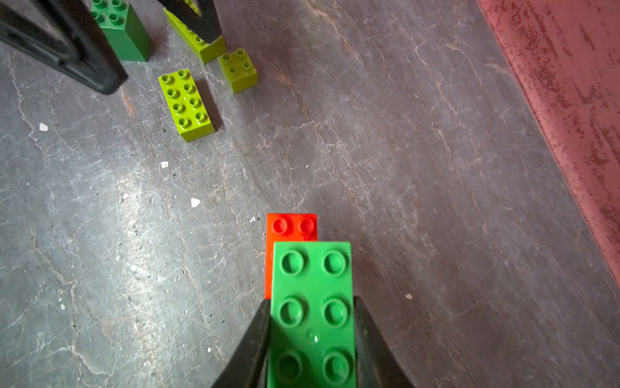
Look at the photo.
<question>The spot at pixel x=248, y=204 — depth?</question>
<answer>22.7 cm</answer>
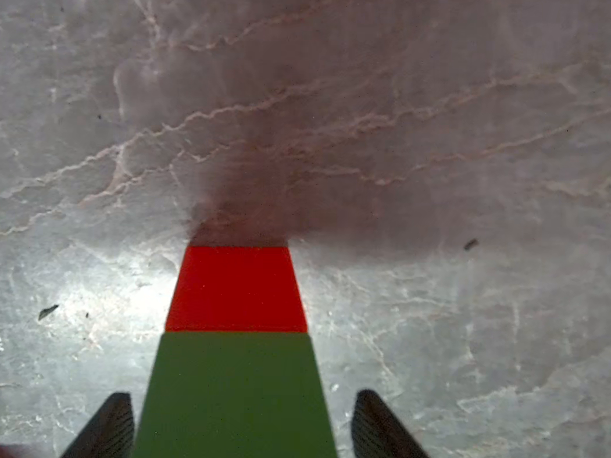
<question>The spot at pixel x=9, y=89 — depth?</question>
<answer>9.3 cm</answer>
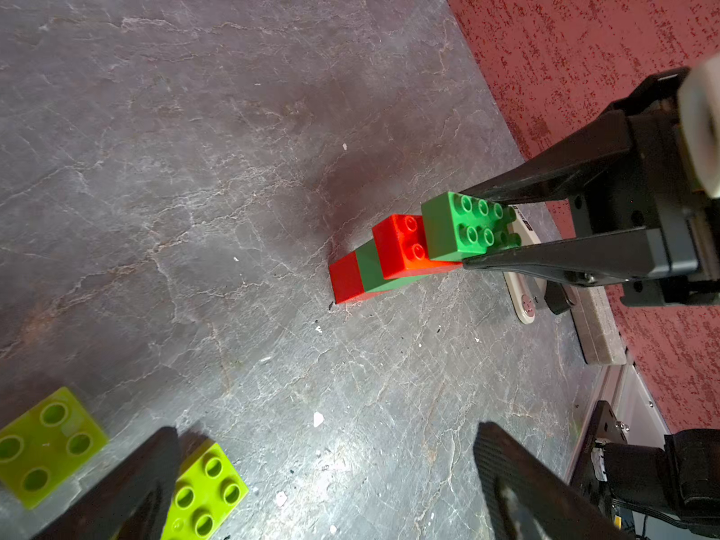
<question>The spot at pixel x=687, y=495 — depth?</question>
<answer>33.1 cm</answer>
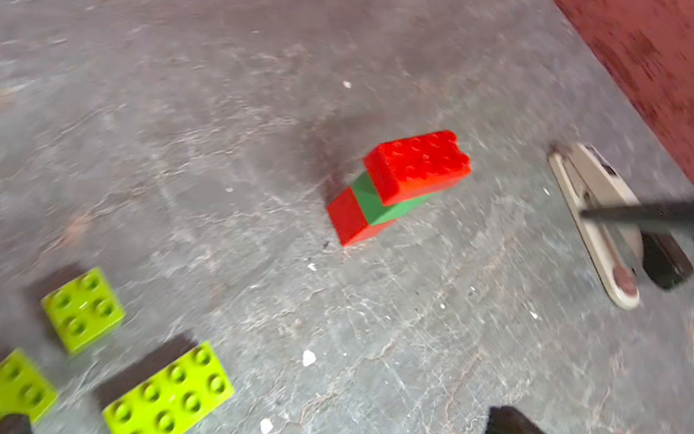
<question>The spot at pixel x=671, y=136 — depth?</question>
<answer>72.3 cm</answer>
